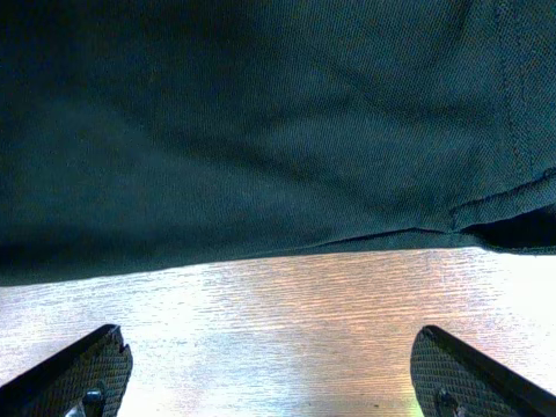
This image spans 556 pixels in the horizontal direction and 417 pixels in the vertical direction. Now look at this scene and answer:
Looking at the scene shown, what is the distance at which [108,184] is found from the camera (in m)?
0.190

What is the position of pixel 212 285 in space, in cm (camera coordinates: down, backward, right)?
(4.4, -21.6, -3.8)

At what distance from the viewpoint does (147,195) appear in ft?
0.616

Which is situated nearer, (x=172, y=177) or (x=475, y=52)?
(x=475, y=52)

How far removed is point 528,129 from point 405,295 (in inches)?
3.73

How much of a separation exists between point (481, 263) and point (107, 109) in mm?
183

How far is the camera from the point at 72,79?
0.164m

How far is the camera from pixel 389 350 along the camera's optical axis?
0.692ft

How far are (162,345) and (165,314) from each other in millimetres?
33

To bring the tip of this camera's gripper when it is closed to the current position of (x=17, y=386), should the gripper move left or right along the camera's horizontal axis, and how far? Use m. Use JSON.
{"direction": "left", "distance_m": 0.041}

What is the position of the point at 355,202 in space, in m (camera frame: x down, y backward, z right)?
(-0.003, -0.161, 0.033)

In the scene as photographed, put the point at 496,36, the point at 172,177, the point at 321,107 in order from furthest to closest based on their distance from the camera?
the point at 172,177 → the point at 321,107 → the point at 496,36

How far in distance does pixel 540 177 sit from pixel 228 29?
127 mm

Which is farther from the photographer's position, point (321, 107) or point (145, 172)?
point (145, 172)

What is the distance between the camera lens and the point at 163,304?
0.766ft

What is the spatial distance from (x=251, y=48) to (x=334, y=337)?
159 mm

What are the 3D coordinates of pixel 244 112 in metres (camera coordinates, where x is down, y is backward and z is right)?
(-0.039, -0.155, -0.014)

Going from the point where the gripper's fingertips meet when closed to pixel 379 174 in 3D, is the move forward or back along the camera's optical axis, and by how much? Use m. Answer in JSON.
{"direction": "forward", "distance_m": 0.059}

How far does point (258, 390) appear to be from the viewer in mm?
258

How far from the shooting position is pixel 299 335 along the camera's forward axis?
22.1 cm

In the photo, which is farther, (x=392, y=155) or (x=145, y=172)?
(x=145, y=172)

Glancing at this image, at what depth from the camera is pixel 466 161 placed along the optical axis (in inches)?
5.59

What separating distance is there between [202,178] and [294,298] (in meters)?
0.083

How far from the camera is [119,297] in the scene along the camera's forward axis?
0.240 meters

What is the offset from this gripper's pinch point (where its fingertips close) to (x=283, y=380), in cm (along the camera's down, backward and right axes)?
(7.8, -15.2, 0.6)

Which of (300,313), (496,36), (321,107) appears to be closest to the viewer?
(496,36)

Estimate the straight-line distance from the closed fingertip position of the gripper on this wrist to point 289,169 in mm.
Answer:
85
